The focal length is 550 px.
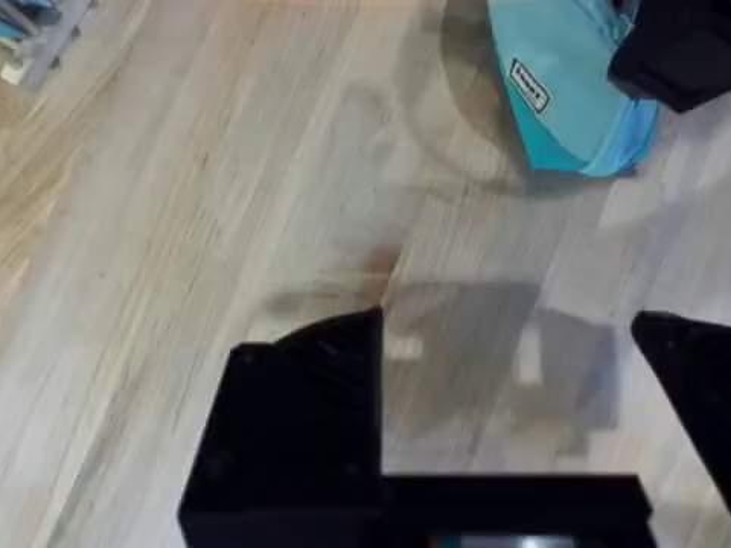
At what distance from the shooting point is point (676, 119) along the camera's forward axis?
1.171ft

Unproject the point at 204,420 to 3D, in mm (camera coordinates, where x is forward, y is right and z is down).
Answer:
(359, -103, 94)

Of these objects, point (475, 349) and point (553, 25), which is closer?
point (553, 25)

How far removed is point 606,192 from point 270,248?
223 mm

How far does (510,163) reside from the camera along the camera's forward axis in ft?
1.19

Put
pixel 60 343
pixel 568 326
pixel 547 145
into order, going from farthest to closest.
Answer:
pixel 60 343
pixel 568 326
pixel 547 145

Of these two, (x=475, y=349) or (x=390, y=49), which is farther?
(x=390, y=49)

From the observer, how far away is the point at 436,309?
35.5 centimetres

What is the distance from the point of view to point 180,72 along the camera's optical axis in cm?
38.7

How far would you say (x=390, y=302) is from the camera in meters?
0.36

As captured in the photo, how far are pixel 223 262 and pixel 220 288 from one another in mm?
17

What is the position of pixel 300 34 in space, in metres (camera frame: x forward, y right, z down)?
(0.384, -0.044, -0.164)

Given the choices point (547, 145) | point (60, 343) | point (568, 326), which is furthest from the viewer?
point (60, 343)

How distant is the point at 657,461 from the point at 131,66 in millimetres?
432

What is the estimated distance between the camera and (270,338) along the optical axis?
0.36 meters

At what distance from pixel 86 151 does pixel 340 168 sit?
17.5 cm

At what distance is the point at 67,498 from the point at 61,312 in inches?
4.71

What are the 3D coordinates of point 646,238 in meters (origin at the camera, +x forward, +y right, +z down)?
(0.350, 0.180, -0.023)

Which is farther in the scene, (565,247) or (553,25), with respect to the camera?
(565,247)

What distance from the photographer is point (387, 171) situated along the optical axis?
36.8 centimetres

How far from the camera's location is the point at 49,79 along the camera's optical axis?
0.39m

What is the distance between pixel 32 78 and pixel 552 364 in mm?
397

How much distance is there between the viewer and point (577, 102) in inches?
11.72
